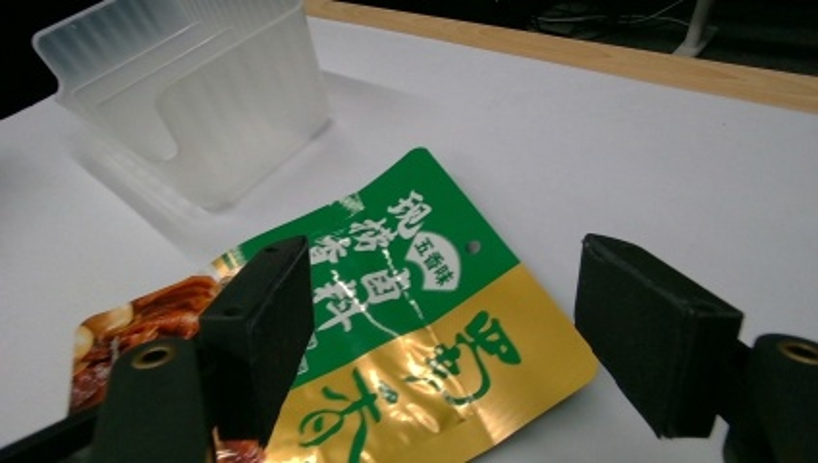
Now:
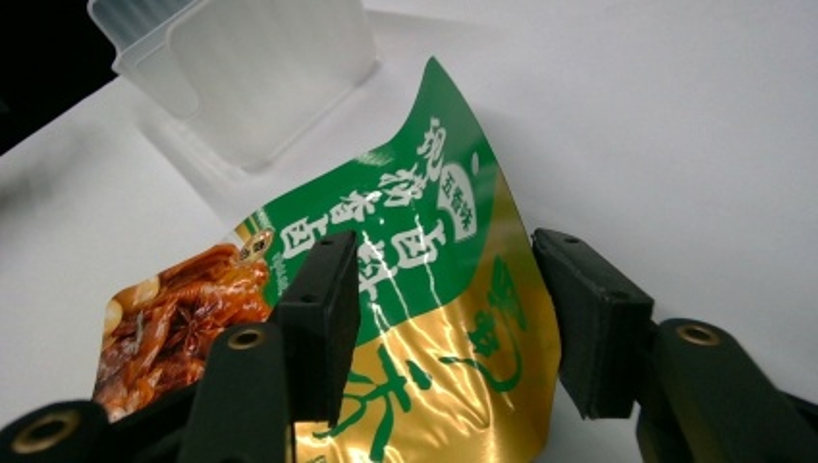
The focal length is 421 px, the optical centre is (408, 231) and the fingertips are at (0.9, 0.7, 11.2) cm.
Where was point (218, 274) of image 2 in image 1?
[200, 305]
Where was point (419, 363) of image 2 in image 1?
[387, 382]
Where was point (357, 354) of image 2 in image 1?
[335, 376]
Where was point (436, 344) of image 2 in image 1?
[402, 366]
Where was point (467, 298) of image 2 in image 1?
[432, 331]
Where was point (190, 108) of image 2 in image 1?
[164, 155]
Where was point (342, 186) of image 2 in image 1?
[315, 230]
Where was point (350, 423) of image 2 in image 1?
[331, 433]
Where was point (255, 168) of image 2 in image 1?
[217, 208]
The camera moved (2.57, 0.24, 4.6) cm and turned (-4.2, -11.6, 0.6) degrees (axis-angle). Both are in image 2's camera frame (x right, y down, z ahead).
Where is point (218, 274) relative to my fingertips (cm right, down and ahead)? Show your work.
Match in image 1: (200, 305)
Lens distortion: small
With the camera's turn undone = (200, 305) rotated by (4.2, 11.6, -0.6) degrees = (300, 271)
Disparity in x = 300 − 218 = 82 px
Pixels from centre = 300 − 408 = -108 px
Depth = (focal length × move right − pixels from centre × move ahead) ÷ disparity = (421 × 2.57 − (-108) × 4.6) ÷ 82 = (1081.97 − (-496.8)) ÷ 82 = 1578.77 ÷ 82 = 19.3 cm
Right of the camera = (x − centre x) × depth ÷ focal length = (218 − 408) × 19.3 ÷ 421 = -8.7 cm
Down from the camera = (y − centre y) × depth ÷ focal length = (274 − 231) × 19.3 ÷ 421 = 2.0 cm
From the fingertips = (right, down, depth) − fingertips = (-8.7, 2.0, 19.3) − (0.9, 0.7, 11.2) = (-9.6, 1.3, 8.1) cm
Is that point where the fingertips would close? no
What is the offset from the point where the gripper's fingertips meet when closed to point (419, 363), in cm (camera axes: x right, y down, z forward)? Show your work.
Match in image 1: (387, 382)
Lens distortion: small
With the camera's turn undone = (387, 382) rotated by (4.2, 11.6, -0.6) degrees = (474, 349)
Disparity in x = 474 − 419 = 55 px
Pixels from centre = 474 − 408 = 66 px
Depth = (focal length × move right − pixels from centre × move ahead) ÷ disparity = (421 × 2.57 − 66 × 4.6) ÷ 55 = (1081.97 − 303.6) ÷ 55 = 778.37 ÷ 55 = 14.2 cm
Right of the camera = (x − centre x) × depth ÷ focal length = (419 − 408) × 14.2 ÷ 421 = 0.4 cm
Down from the camera = (y − centre y) × depth ÷ focal length = (363 − 231) × 14.2 ÷ 421 = 4.5 cm
From the fingertips = (right, down, depth) − fingertips = (0.4, 4.5, 14.2) − (0.9, 0.7, 11.2) = (-0.5, 3.8, 3.0) cm
Is that point where the fingertips would close? no
